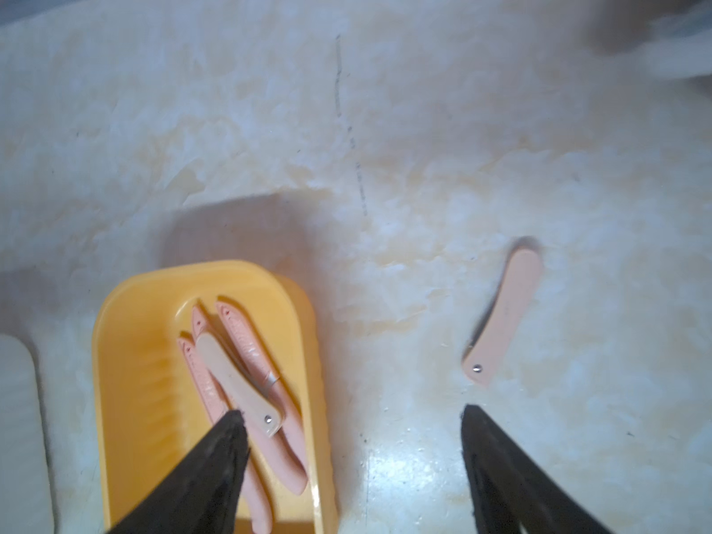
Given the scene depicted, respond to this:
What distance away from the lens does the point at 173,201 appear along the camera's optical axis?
284 mm

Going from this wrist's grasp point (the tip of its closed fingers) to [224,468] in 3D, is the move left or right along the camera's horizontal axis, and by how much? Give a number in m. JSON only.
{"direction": "left", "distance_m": 0.033}

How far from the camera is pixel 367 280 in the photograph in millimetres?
249

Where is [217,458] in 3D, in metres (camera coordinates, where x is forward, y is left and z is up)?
(0.077, 0.036, -0.046)

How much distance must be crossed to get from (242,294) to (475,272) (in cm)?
19.9

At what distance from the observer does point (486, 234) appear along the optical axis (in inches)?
9.23

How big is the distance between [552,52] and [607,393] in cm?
23.7

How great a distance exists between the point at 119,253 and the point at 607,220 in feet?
1.40

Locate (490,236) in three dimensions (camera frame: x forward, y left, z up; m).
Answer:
(0.234, -0.103, 0.022)

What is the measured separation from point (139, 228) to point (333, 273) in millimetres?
204

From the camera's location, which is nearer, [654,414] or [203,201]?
[654,414]

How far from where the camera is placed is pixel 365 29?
0.26 meters

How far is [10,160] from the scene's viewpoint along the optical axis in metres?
0.32

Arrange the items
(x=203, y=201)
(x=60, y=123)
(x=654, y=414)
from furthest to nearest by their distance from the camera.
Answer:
(x=60, y=123), (x=203, y=201), (x=654, y=414)

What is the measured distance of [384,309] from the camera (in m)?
0.25

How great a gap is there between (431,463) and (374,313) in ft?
0.38

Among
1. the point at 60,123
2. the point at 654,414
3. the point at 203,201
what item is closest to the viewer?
the point at 654,414

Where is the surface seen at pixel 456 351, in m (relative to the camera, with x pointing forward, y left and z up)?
(0.236, -0.078, -0.061)

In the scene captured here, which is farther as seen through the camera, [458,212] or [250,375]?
[250,375]

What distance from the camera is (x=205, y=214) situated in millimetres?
277

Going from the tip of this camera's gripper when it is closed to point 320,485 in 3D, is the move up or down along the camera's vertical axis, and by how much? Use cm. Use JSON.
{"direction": "down", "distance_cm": 8.5}

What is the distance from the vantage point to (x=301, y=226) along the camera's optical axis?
0.26 metres

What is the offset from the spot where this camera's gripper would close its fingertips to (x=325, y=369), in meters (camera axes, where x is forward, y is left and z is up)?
(0.158, 0.024, -0.031)

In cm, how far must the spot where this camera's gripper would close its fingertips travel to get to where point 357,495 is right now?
19.5

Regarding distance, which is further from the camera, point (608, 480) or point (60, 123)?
point (60, 123)

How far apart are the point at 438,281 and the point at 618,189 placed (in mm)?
139

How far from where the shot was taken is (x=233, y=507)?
0.285 ft
